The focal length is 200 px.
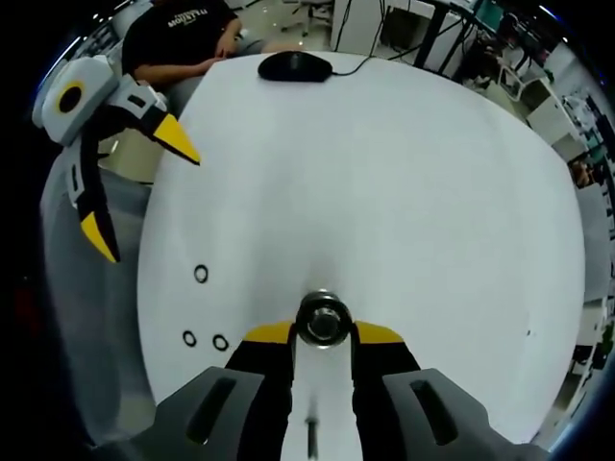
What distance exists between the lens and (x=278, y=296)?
18.2 centimetres

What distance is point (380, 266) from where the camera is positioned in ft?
0.616

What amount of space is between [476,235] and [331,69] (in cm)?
30.2

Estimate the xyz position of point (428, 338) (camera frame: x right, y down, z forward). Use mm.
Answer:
(120, 111, 173)

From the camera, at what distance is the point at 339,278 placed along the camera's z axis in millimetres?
186

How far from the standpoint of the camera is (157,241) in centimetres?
19.0

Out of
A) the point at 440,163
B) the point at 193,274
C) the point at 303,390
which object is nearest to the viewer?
the point at 303,390

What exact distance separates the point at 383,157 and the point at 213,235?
20.3cm

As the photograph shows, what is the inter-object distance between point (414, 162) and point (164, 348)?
37.3 centimetres

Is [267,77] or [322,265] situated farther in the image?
[267,77]

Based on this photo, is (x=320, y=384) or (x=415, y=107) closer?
(x=320, y=384)

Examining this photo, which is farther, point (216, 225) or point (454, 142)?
point (454, 142)

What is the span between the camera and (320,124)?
0.717 ft

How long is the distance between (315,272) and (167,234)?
174 millimetres

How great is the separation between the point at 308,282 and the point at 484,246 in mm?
223

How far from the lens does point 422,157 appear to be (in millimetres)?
213

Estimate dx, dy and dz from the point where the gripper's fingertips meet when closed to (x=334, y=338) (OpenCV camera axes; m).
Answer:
(0.009, 0.006, -0.005)

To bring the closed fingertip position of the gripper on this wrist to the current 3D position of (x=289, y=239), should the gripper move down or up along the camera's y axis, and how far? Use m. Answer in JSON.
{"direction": "up", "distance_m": 0.057}

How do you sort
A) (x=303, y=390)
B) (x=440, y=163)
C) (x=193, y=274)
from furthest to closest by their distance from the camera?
(x=440, y=163), (x=193, y=274), (x=303, y=390)

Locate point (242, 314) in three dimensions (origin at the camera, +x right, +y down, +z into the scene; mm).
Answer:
(-70, 77, 177)

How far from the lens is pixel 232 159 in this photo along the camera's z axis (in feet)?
0.685

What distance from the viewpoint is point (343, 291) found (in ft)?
0.601

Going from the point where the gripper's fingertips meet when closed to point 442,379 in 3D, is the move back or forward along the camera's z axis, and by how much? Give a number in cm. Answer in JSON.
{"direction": "back", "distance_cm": 8.0}

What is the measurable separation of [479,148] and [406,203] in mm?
191

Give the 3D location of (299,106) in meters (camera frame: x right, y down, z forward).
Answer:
(-0.020, -0.166, 0.225)

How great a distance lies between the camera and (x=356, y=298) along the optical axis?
0.182 m

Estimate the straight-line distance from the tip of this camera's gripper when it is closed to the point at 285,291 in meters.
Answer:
0.066
